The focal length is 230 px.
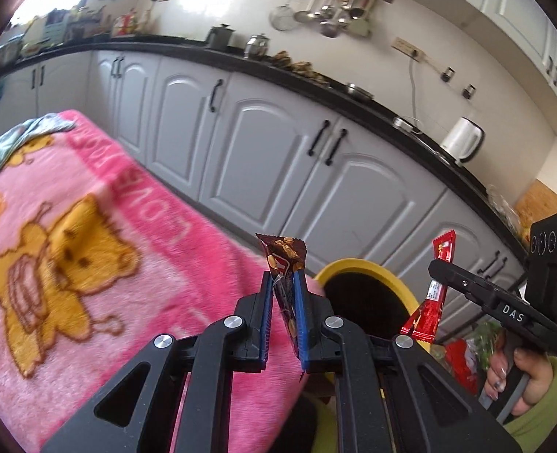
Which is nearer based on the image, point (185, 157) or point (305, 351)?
point (305, 351)

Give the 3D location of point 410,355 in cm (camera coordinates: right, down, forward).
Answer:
(4.5, 4.4, 5.8)

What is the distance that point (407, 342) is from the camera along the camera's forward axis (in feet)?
0.212

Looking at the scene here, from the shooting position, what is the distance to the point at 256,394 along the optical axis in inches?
6.19

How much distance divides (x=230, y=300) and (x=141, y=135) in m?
1.113

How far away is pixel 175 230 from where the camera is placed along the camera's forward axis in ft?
0.849

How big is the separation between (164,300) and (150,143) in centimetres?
102.8

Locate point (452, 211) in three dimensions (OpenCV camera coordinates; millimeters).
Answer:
(559, -47, 570)

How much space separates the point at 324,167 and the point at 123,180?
572 millimetres

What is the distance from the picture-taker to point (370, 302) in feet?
1.487

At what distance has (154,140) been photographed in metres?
0.913

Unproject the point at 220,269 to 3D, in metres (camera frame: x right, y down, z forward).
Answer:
(-0.062, 0.046, 0.234)

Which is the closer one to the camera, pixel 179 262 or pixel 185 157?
pixel 179 262

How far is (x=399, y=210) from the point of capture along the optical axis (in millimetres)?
653

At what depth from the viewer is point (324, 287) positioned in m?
0.374

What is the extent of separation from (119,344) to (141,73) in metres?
1.139

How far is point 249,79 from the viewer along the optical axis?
617 millimetres

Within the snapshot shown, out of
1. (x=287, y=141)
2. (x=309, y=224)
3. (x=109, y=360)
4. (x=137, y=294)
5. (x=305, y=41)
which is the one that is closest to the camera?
(x=109, y=360)

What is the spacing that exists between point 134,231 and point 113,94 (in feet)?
4.136

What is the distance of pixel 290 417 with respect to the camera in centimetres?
18.9

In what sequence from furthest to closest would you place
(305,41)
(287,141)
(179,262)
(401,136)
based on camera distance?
(305,41)
(287,141)
(401,136)
(179,262)

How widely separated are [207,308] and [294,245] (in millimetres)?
128

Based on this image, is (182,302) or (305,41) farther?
(305,41)
